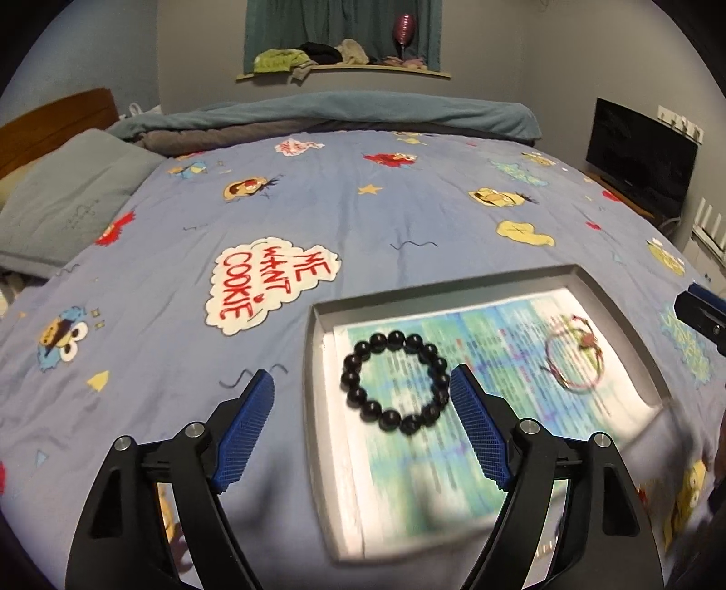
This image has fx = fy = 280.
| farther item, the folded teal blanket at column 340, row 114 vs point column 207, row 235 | folded teal blanket at column 340, row 114 |
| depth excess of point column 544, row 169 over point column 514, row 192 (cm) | 17.1 |
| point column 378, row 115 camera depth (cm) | 86.5 |
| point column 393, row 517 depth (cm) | 13.1 |
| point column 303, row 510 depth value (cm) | 13.5 |
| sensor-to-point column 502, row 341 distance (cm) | 22.4 |
